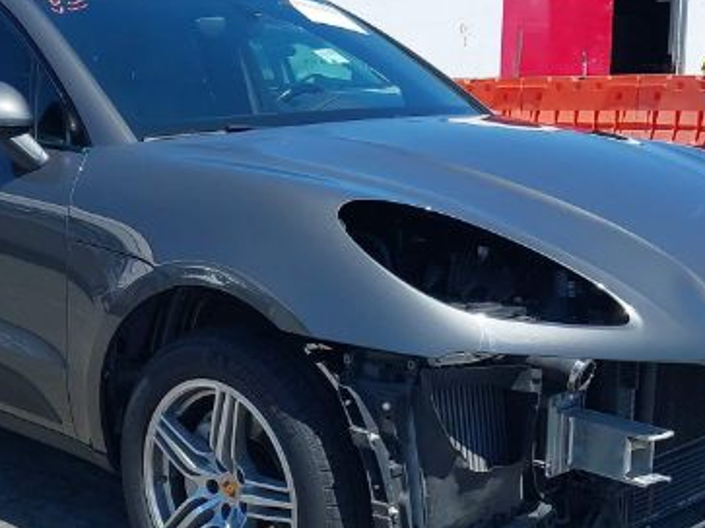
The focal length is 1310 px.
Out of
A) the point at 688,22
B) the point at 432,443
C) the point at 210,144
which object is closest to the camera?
the point at 432,443

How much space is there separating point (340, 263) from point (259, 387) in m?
0.36

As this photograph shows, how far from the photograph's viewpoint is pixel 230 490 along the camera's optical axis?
10.7ft

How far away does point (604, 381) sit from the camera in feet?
9.92

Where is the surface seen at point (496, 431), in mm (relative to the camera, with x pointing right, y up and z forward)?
(322, -382, 3034)

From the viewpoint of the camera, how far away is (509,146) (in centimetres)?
375

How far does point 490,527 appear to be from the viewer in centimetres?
304

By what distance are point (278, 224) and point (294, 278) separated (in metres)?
0.18

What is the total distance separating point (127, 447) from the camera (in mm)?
3489

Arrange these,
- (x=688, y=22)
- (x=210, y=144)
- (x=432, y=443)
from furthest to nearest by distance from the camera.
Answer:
(x=688, y=22) > (x=210, y=144) > (x=432, y=443)

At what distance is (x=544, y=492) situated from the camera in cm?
308

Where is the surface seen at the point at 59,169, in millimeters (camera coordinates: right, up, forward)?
(-839, 272, 3711)

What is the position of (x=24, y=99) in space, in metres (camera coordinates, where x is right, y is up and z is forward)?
(-0.95, 0.48, 3.76)

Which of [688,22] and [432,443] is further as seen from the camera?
[688,22]

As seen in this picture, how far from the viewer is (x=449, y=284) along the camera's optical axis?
3.16m

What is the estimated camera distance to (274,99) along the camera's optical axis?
4139 millimetres

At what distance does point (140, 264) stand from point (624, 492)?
1318 mm

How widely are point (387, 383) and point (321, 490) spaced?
307 millimetres

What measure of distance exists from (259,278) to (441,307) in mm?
472

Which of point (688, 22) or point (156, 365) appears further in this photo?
point (688, 22)

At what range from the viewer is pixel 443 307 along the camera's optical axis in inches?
115

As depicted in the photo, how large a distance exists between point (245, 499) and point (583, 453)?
32.7 inches

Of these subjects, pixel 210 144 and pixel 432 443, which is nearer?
pixel 432 443
